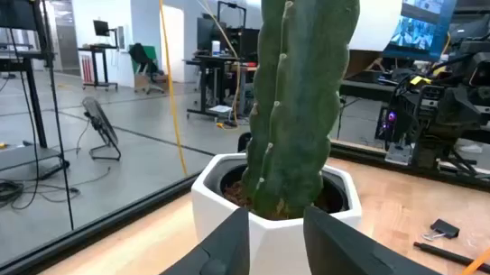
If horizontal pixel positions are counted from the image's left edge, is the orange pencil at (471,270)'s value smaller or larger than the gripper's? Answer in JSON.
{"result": "larger"}
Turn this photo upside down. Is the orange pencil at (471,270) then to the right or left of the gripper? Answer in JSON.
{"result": "left"}
